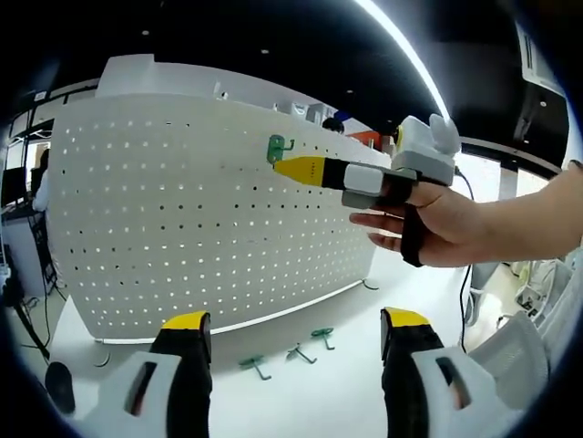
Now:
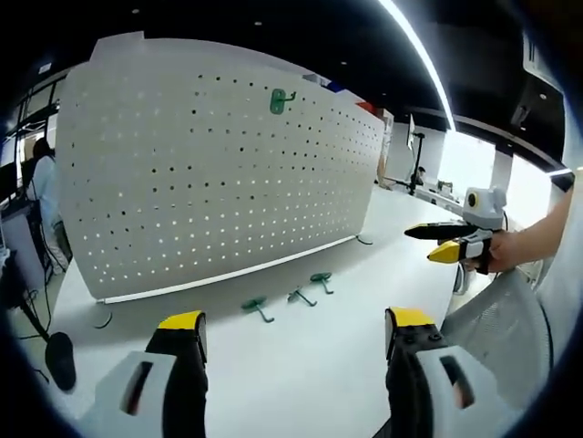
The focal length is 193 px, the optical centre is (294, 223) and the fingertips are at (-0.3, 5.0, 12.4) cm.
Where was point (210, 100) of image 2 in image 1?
[203, 151]
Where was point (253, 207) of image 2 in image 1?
[252, 250]
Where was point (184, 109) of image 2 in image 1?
[176, 161]
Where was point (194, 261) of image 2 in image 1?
[190, 304]
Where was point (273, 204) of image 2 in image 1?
[274, 247]
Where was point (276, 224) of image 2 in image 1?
[277, 267]
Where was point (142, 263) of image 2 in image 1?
[139, 309]
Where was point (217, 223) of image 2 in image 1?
[213, 266]
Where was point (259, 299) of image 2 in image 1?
[256, 357]
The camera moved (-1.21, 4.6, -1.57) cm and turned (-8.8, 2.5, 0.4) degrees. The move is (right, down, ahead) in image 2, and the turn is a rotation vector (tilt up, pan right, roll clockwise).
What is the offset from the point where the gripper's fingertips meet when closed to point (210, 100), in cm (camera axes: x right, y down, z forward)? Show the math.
Same point in image 1: (203, 151)
Lens distortion: too large to triangulate
Depth by eye ≈ 20.4 cm
Right of the camera ≈ -11.2 cm
Down from the camera ≈ -16.4 cm
Offset = (right, down, depth) - fingertips = (-11.2, -16.4, 20.4) - (-0.3, 5.0, 12.4) = (-10.9, -21.4, 8.0) cm
Is that point where the fingertips would close? no
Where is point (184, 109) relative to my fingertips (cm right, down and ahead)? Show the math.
Same point in image 1: (176, 161)
Lens distortion: too large to triangulate
Depth by eye ≈ 18.8 cm
Right of the camera ≈ -14.2 cm
Down from the camera ≈ -14.6 cm
Offset = (right, down, depth) - fingertips = (-14.2, -14.6, 18.8) - (-0.3, 5.0, 12.4) = (-13.9, -19.6, 6.4) cm
Is that point where the fingertips would close? no
